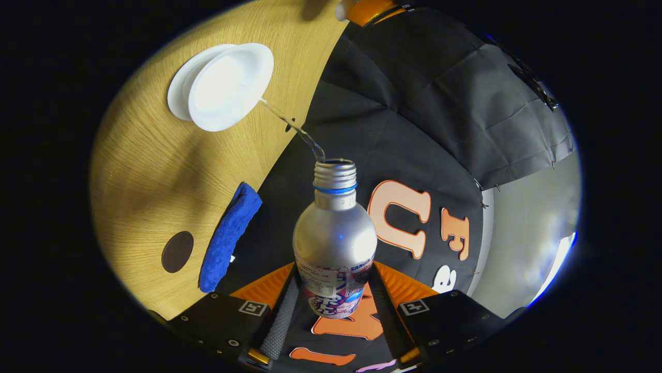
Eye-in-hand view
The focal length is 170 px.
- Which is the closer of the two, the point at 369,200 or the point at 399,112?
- Closer: the point at 369,200
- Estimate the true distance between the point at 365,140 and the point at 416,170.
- It comes to 295 mm.
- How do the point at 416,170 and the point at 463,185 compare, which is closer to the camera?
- The point at 416,170 is closer.
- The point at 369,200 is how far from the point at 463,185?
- My estimate is 785 mm.
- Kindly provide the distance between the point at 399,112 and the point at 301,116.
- Around 523 mm, point to point.
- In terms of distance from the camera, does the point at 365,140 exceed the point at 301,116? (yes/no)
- yes
